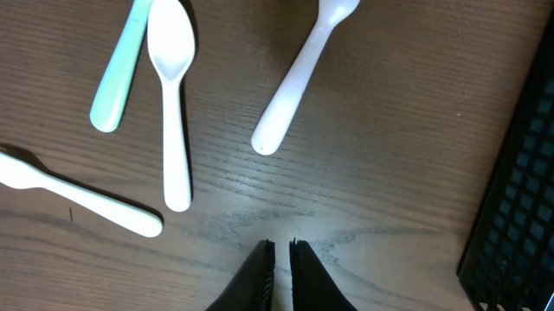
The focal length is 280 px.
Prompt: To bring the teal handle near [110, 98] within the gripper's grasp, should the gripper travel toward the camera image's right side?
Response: no

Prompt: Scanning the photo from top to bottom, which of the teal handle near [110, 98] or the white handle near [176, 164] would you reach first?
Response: the teal handle

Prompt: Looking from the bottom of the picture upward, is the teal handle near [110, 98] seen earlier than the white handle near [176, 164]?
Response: no

